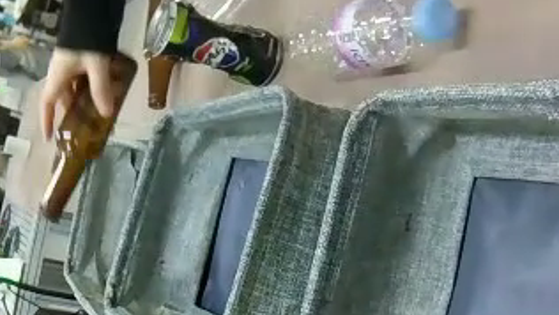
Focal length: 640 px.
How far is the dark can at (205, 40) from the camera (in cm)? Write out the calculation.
Physical size ≈ 13.8 cm
Edge pixels: (152, 24), (281, 63)
Apparent size = √((281 − 152)² + (63 − 24)²) = 135 px
Depth = focal length × physical size ÷ apparent size = 640 × 13.8 ÷ 135 = 65.4 cm
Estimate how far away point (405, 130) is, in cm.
37.5
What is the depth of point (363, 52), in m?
0.454
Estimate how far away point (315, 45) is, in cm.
58.9
